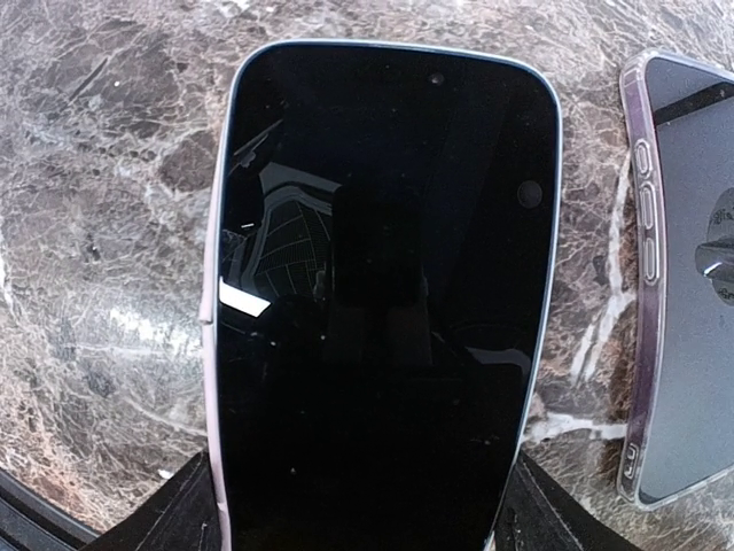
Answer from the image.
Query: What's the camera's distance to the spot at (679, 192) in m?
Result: 0.085
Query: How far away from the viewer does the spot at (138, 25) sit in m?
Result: 0.089
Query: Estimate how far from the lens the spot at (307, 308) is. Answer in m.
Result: 0.079
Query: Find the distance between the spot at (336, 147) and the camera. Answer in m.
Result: 0.076
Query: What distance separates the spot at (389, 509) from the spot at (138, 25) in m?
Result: 0.151
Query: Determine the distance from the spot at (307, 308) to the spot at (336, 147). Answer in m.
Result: 0.033
